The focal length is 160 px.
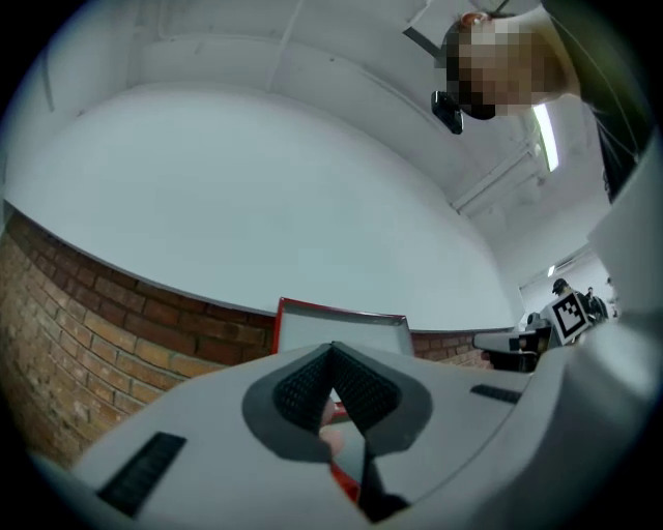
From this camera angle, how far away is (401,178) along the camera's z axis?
3.323 ft

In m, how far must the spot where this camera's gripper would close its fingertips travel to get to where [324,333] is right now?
0.23

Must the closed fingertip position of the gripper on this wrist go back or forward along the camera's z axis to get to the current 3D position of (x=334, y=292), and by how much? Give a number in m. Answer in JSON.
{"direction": "forward", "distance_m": 0.279}

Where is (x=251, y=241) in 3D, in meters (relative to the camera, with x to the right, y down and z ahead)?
(-0.190, -0.056, 0.346)

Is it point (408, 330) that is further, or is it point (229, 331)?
point (408, 330)

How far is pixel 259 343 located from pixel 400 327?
0.39 meters

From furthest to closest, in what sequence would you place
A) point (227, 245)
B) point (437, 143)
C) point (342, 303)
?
point (437, 143) > point (342, 303) > point (227, 245)

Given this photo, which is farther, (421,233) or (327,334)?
(421,233)

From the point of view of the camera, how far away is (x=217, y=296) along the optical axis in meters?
0.27

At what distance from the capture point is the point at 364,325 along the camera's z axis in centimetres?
36.7

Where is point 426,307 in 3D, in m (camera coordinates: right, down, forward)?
(0.363, 0.163, 0.531)

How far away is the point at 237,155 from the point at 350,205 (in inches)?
17.89

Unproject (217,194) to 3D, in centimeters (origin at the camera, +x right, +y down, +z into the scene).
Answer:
(-31.1, -19.5, 35.0)

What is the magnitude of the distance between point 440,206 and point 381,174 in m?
0.79

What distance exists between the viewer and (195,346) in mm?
294

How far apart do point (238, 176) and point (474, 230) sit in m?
2.72

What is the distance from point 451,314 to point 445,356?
27.0 cm

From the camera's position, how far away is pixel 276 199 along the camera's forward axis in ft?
1.41

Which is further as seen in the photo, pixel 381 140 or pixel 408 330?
pixel 381 140

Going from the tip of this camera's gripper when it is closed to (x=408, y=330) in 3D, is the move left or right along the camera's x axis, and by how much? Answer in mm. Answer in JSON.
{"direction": "right", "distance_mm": 210}

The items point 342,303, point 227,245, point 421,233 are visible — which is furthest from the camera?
point 421,233

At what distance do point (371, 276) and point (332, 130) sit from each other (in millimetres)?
1054

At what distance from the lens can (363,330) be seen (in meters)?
0.36

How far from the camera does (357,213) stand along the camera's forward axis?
1.879 ft

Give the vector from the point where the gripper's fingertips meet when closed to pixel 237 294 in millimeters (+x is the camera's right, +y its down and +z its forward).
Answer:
(-198, 6, 178)

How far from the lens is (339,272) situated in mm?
421

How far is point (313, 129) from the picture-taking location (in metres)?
0.77
